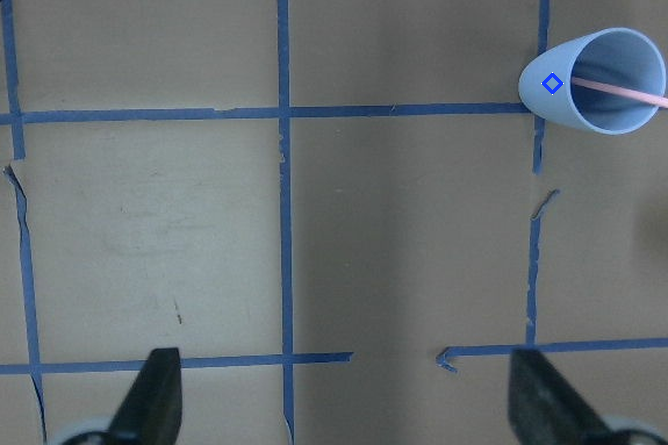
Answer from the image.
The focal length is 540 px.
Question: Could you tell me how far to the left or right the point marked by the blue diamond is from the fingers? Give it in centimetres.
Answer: 18.6 cm right to line up with the point marked by the blue diamond.

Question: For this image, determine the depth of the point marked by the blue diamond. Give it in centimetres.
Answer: The camera is 42.8 cm from the point marked by the blue diamond.

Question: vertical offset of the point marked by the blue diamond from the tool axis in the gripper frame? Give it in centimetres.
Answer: Approximately 9.4 cm up.

